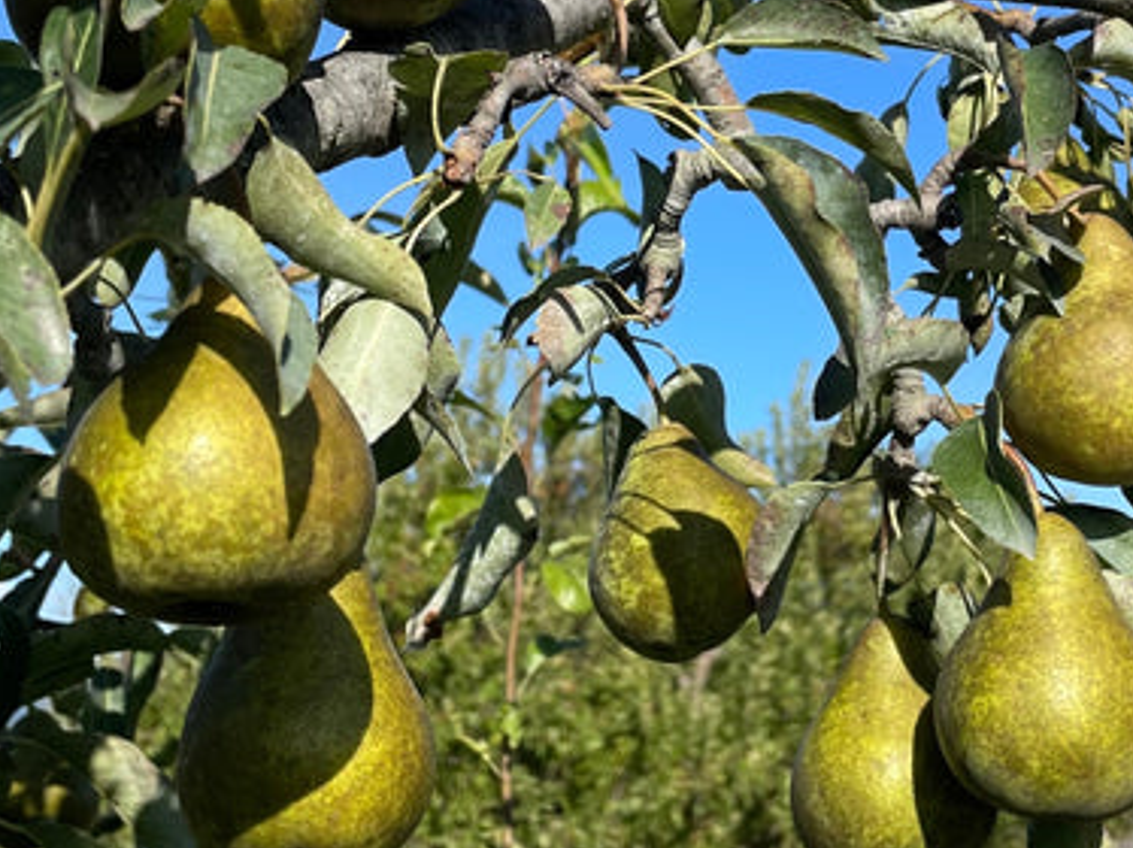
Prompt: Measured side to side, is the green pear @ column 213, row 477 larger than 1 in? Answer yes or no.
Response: yes

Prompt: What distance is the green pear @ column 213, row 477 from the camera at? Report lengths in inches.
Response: 23.8 in

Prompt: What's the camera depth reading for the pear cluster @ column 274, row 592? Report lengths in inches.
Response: 24.3 in

